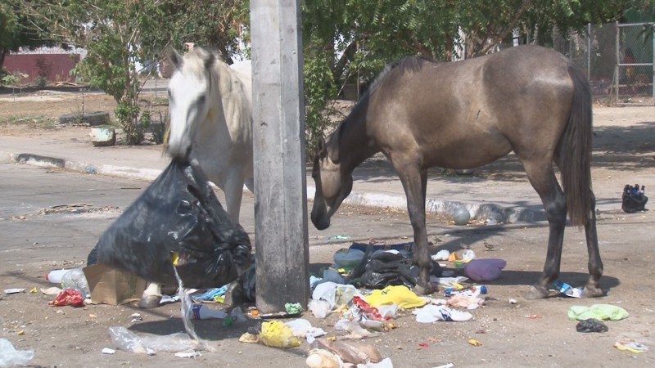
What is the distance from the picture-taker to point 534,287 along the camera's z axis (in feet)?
22.7

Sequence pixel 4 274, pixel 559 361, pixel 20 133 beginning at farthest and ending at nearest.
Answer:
1. pixel 20 133
2. pixel 4 274
3. pixel 559 361

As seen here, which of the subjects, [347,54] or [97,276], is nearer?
[97,276]

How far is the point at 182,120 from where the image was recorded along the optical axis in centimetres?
652

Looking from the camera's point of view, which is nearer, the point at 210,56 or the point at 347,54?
the point at 210,56

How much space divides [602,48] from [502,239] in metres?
23.8

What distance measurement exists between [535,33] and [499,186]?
4836 mm

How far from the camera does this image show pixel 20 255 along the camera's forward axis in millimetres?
9203

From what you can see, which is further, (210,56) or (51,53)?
(51,53)

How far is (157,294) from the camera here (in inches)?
276

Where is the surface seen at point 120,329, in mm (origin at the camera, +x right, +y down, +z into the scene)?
(-1367, 966, 6066)

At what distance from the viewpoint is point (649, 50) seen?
31516mm

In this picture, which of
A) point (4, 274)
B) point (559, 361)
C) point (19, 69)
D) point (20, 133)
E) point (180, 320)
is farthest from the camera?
point (19, 69)

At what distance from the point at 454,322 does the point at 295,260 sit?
1211mm

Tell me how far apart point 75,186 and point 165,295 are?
832cm

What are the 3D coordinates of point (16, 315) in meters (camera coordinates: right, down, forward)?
(-2.30, 0.97, 6.80)

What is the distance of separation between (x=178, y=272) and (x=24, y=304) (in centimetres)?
189

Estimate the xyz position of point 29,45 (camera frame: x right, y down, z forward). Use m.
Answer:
(-17.58, -8.20, 54.19)

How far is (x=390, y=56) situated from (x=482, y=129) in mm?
7520

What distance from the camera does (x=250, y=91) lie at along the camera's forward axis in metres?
7.73

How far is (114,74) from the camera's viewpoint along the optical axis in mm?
20141

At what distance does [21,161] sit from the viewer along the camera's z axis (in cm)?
1894

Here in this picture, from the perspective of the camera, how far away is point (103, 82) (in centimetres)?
2012
